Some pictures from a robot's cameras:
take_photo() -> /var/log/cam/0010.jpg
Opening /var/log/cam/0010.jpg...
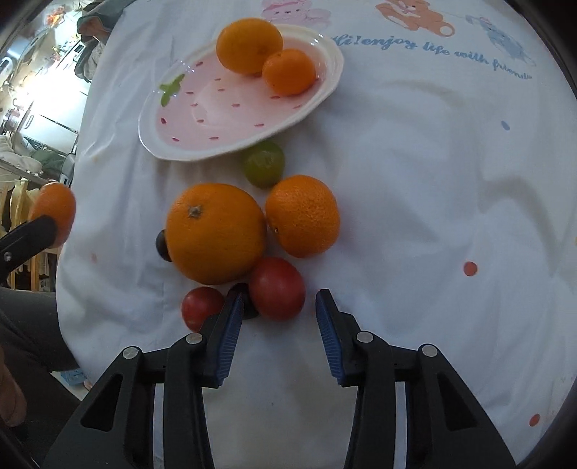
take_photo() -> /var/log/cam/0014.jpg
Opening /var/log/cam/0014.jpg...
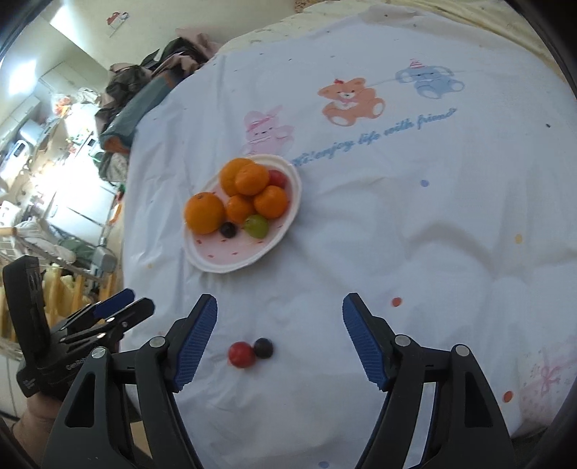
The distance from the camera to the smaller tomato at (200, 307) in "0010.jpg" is 12 cm.
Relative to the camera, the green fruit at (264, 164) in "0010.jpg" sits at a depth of 14 cm.
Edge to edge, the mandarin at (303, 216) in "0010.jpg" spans 4 cm.
